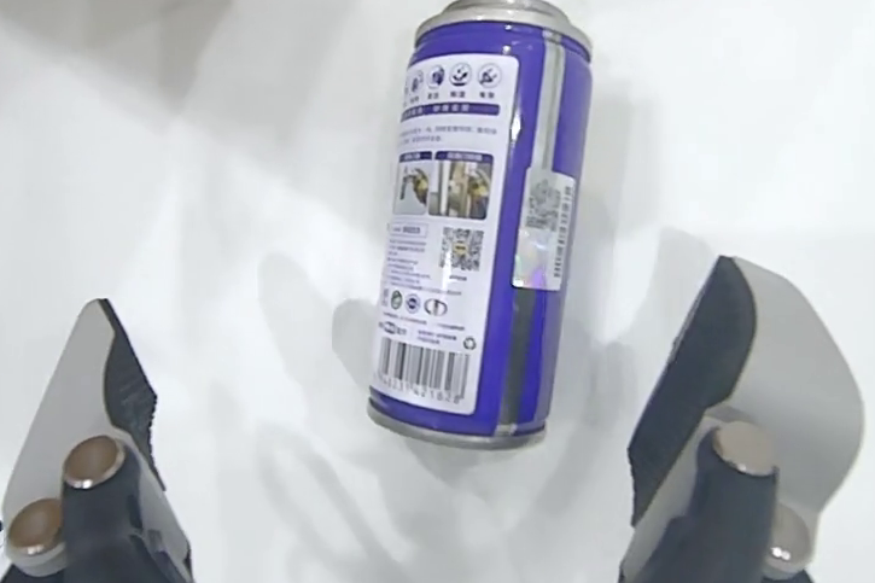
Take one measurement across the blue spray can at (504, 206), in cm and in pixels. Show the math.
Actual size ≈ 4.4 cm
Opposite edges: (394, 192), (576, 215)
Size in pixels = √((576 − 394)² + (215 − 192)²) = 183 px
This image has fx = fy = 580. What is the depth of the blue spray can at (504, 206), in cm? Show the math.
Distance from the camera = focal length × actual size ÷ size in pixels = 580 × 4.4 ÷ 183 = 13.9 cm
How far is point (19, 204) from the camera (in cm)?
21.7
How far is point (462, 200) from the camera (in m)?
0.13
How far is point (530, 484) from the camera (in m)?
0.17
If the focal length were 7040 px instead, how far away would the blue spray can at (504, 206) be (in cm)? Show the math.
Distance from the camera = focal length × actual size ÷ size in pixels = 7040 × 4.4 ÷ 183 = 169.3 cm
